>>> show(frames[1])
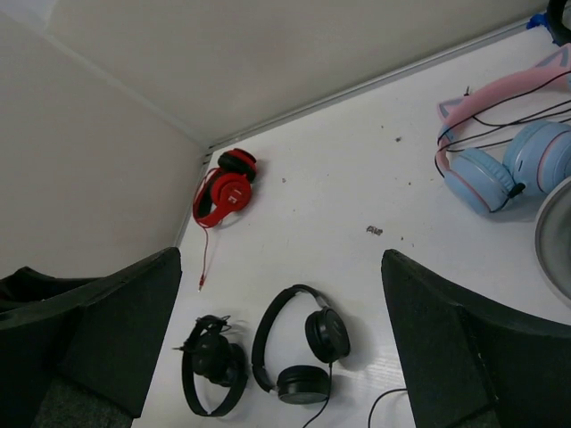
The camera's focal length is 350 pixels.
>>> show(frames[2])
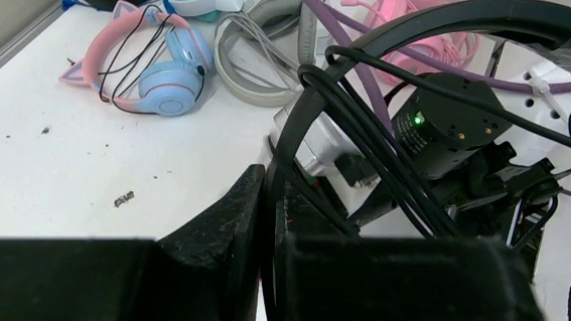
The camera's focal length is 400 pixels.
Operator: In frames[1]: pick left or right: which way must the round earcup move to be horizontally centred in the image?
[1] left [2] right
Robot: [1] left
